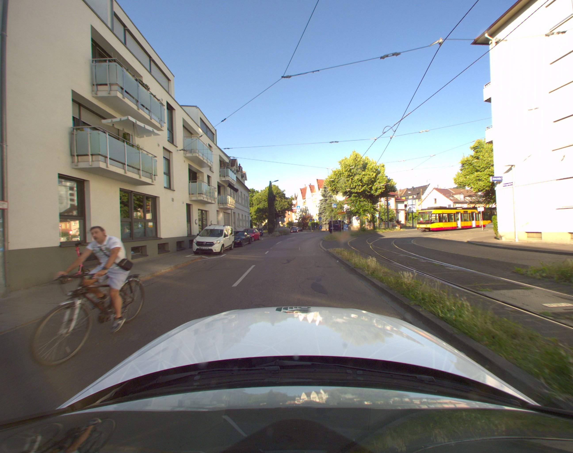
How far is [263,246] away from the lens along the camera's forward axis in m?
18.2

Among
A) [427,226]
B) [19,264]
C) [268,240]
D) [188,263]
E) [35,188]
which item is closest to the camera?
[19,264]

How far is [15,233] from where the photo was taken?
585 centimetres

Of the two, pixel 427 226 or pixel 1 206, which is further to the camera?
pixel 427 226

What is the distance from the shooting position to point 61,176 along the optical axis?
7.09 m

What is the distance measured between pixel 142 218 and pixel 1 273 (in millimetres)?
8473

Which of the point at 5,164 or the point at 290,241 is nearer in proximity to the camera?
the point at 5,164

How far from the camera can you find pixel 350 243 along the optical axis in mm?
16827

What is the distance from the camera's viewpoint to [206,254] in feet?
44.2

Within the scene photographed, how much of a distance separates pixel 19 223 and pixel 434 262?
510 inches

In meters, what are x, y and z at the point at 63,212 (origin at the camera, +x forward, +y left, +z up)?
(7.26, 7.70, 0.44)

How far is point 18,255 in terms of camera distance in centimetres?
585

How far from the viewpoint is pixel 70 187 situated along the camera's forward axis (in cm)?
764

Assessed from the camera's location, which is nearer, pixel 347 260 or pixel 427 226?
pixel 347 260

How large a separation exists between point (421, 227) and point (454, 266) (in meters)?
25.5

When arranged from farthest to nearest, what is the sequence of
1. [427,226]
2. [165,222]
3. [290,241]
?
[427,226] → [290,241] → [165,222]

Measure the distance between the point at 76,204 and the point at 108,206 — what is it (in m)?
1.07

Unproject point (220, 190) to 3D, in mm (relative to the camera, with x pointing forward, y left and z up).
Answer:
(25329, 8263, 4073)

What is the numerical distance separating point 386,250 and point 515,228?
28.7 feet

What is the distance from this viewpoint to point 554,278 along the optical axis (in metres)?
4.85

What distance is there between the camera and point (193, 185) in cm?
1599

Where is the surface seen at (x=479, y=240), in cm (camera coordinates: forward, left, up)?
(1409, -1241, -101)

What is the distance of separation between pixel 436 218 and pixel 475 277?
27.9 m
